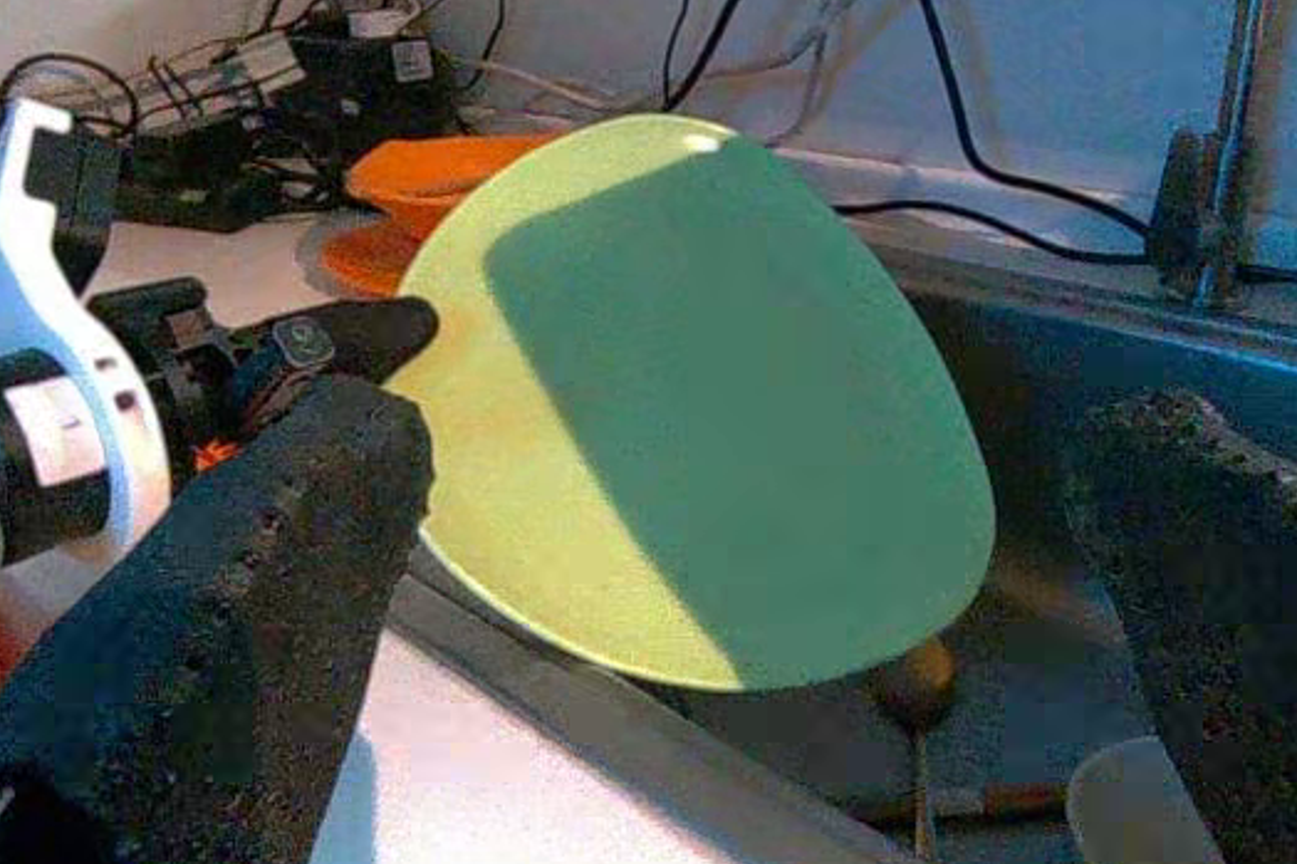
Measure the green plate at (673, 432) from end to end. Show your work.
Actual span ≈ 21.7 cm
Endpoints: (501, 173), (834, 674)
Apparent span = √((834 − 501)² + (674 − 173)²) = 602 px
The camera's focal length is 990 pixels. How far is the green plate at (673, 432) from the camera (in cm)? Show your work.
Depth = focal length × actual span / apparent span = 990 × 21.7 / 602 = 35.7 cm
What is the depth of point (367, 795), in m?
0.256
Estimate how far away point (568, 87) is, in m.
0.828
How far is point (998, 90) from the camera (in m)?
0.579
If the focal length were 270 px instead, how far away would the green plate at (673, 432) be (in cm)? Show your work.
Depth = focal length × actual span / apparent span = 270 × 21.7 / 602 = 9.7 cm
